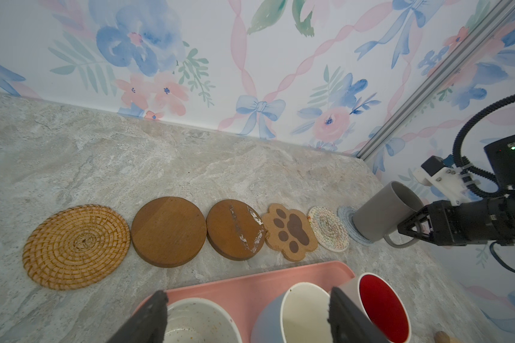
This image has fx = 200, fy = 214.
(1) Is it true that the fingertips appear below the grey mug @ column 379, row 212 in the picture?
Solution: Yes.
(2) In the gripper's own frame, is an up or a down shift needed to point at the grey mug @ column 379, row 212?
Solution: The gripper should go down.
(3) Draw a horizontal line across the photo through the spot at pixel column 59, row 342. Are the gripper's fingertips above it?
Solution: Yes.
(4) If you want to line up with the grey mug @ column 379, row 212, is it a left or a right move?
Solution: right
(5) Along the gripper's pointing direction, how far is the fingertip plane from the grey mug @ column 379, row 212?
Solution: Around 298 millimetres to go.
